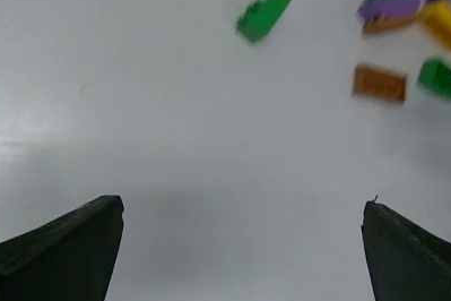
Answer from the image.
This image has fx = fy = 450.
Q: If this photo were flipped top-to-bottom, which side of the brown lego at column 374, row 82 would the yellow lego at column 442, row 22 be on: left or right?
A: Right
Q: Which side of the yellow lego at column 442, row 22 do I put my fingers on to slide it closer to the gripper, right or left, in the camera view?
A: Right
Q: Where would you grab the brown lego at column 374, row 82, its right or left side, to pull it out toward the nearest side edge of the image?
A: Right
